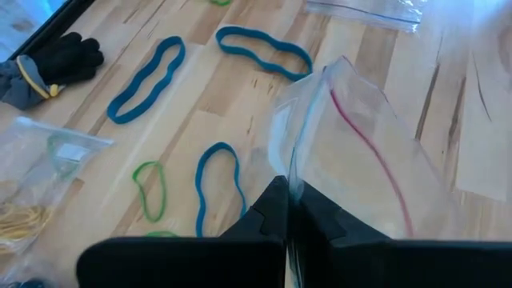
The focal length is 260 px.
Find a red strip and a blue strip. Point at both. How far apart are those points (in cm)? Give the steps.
Red strip: at (372, 147), depth ≈ 28.6 cm
Blue strip: at (122, 119), depth ≈ 34.7 cm
Difference across the image ≈ 31.2 cm
Depth difference = 34.7 − 28.6 = 6.1 cm
Total distance = √(difference across the image² + depth difference²) = √(31.2² + 6.1²) = 31.8 cm
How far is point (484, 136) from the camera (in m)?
0.280
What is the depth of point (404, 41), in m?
0.354
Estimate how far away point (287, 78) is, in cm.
34.9
